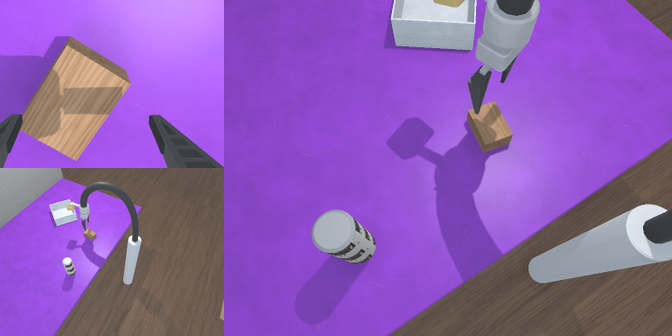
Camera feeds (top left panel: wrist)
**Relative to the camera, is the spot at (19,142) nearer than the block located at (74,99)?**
No.

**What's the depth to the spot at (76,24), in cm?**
The spot at (76,24) lies at roughly 23.0 cm from the camera.

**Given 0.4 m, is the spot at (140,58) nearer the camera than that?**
Yes.

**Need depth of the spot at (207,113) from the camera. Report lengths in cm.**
In camera coordinates, the spot at (207,113) has a depth of 26.3 cm.

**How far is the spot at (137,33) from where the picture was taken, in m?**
The estimated depth of the spot at (137,33) from the camera is 0.236 m.

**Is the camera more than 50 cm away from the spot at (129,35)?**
No.

